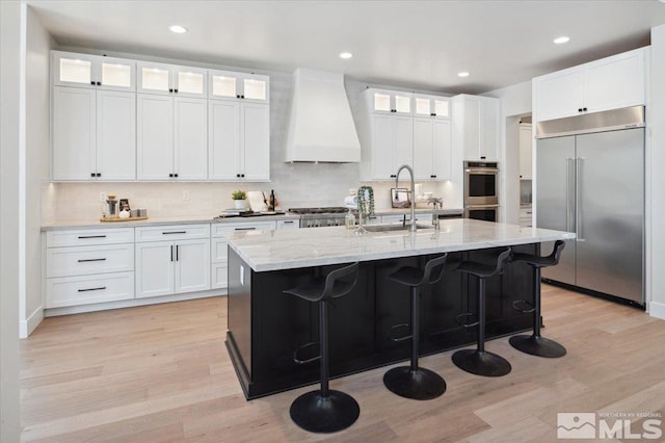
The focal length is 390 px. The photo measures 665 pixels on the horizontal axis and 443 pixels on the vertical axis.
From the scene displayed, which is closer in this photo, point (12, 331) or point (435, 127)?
point (12, 331)

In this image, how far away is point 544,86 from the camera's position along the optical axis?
489cm

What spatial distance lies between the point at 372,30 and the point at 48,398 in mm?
4021

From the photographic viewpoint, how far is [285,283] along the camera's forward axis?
2426 millimetres

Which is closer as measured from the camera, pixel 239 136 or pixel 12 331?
pixel 12 331

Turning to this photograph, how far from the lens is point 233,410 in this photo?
7.37ft

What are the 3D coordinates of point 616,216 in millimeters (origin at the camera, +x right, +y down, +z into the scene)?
(3049, -50, 4160)

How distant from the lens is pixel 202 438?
1991 mm

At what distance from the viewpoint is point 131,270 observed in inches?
163

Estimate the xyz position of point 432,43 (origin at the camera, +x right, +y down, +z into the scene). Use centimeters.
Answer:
(111, -197, 429)

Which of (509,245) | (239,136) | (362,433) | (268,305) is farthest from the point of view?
(239,136)

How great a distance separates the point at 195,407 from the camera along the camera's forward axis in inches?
89.7

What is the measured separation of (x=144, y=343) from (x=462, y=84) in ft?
18.1

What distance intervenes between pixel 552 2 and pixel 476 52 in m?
1.24

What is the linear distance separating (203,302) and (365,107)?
348cm

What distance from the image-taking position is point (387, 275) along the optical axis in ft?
8.93

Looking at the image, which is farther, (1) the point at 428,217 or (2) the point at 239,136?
(1) the point at 428,217

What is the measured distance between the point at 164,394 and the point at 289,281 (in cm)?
105

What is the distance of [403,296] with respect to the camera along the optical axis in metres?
2.83

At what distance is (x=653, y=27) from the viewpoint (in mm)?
3816

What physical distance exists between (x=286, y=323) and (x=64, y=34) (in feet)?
12.8

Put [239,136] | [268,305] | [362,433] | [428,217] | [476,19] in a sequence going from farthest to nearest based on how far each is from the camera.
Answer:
[428,217] → [239,136] → [476,19] → [268,305] → [362,433]

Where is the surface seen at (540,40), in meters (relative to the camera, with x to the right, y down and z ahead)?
(2.26, -1.97, 4.21)
